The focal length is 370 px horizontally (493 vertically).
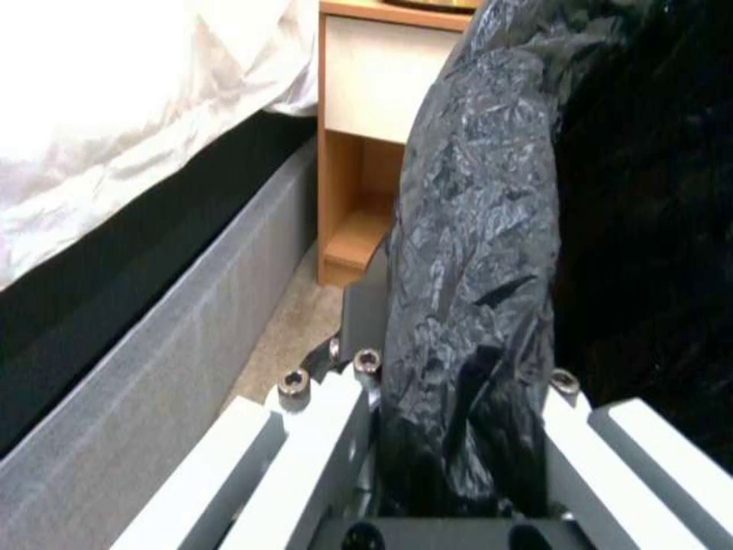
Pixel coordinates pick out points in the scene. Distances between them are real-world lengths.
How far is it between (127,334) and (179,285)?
87 mm

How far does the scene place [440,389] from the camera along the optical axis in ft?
0.265

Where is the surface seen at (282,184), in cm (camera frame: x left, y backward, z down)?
(16.4, -76.1, -13.6)

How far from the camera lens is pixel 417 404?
8.2cm

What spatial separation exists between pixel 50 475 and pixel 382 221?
0.726m

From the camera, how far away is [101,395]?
393 millimetres

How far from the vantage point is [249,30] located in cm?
39.1

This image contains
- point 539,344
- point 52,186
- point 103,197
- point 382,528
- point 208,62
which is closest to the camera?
point 382,528

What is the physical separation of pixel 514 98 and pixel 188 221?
1.664 ft

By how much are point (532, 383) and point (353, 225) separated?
83.3cm

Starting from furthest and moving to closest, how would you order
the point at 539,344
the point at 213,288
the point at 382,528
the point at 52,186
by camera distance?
the point at 213,288
the point at 52,186
the point at 539,344
the point at 382,528

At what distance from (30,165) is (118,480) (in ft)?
0.916

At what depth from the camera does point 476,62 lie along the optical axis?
0.371 feet

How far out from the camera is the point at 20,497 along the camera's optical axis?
0.320 meters

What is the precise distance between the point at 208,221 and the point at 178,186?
84mm

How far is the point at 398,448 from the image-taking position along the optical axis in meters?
0.083

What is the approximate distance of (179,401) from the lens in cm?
49.7

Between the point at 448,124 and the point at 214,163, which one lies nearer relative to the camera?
the point at 448,124

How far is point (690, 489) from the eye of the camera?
0.217 ft

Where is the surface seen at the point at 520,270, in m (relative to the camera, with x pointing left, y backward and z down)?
(-0.037, -0.087, -0.001)

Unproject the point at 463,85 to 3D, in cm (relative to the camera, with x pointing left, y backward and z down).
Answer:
(-2.9, -11.0, -4.2)

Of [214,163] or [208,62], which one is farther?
[214,163]

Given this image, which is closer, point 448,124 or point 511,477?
point 511,477
